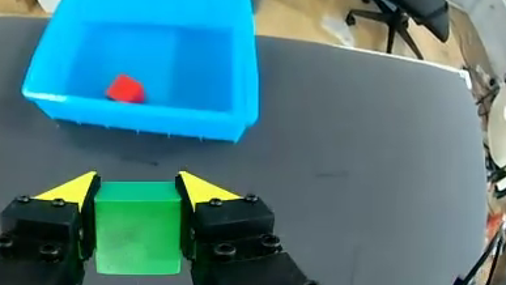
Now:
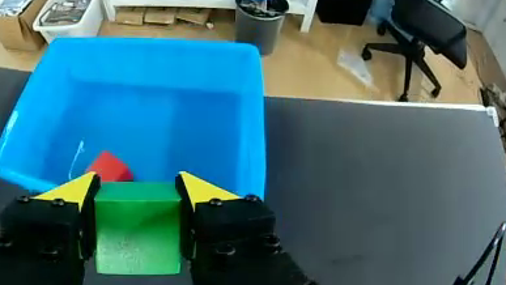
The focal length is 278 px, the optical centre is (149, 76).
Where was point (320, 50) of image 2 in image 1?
[305, 12]
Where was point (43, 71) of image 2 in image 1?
[61, 12]
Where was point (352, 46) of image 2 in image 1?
[336, 11]
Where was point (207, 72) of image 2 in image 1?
[204, 12]
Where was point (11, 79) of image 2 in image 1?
[24, 25]
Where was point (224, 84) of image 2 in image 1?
[218, 23]
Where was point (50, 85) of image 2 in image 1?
[67, 25]
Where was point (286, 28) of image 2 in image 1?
out of view
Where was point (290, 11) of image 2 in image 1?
out of view
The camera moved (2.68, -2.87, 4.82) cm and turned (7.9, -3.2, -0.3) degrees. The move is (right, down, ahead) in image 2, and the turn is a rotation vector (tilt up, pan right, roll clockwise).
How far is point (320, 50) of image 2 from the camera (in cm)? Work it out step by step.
Match in image 1: (305, 12)
Lens distortion: too large to triangulate
Estimated depth ~ 125.0 cm
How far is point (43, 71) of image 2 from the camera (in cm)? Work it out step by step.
Match in image 1: (61, 12)
Lens distortion: too large to triangulate
Estimated depth ~ 28.3 cm
